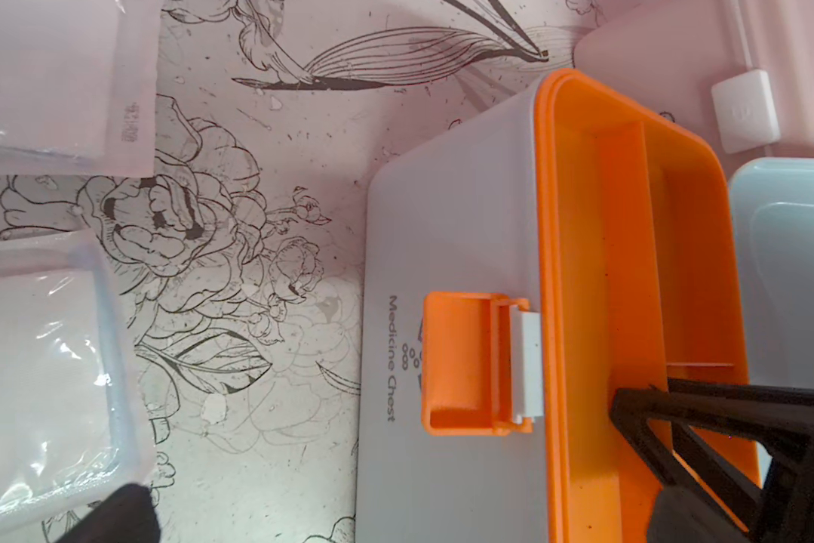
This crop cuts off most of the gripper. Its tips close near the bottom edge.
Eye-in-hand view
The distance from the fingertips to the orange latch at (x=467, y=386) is 8.3 centimetres.
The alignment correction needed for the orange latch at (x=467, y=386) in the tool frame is 2.1 centimetres to the right and 3.7 centimetres down.
